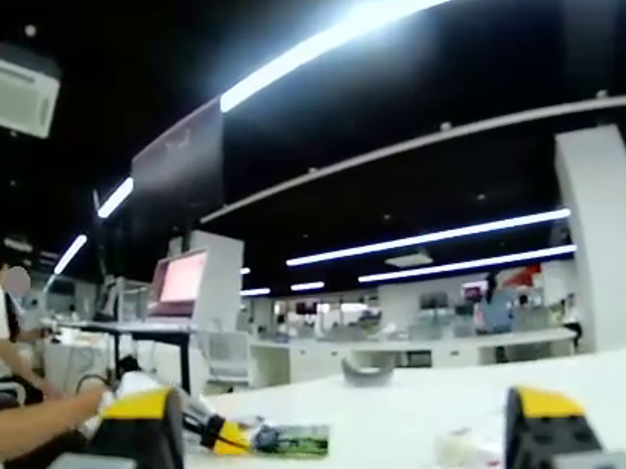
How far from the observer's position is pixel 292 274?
539.4 centimetres

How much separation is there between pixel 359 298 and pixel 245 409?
472.1cm

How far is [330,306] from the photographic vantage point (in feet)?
16.910

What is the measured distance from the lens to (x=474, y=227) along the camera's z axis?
180.69 inches

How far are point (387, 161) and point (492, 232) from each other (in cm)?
257.0

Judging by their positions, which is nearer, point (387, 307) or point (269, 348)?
point (269, 348)

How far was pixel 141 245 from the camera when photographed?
5.503 metres

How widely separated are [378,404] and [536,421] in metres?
0.637

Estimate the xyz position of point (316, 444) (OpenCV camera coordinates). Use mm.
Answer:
(-1, 301, 387)

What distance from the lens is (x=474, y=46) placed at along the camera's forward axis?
1.970m

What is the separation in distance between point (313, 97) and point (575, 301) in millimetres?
5103

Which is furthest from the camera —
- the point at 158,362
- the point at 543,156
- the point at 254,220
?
the point at 254,220

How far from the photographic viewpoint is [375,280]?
528.2 cm

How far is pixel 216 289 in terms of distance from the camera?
4.916 m

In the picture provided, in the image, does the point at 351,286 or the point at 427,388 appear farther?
the point at 351,286

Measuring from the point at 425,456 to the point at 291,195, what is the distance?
419.2cm

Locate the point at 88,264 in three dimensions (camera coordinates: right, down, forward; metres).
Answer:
(-4.514, 0.492, 5.172)

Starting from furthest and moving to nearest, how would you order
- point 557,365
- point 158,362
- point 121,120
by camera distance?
point 121,120 > point 158,362 > point 557,365

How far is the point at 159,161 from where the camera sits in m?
1.038

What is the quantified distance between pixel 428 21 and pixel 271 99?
152.6 centimetres

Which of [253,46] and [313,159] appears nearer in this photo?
[253,46]

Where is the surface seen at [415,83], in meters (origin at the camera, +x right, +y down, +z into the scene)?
(0.865, -1.345, 2.475)

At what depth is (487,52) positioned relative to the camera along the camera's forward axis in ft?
6.517
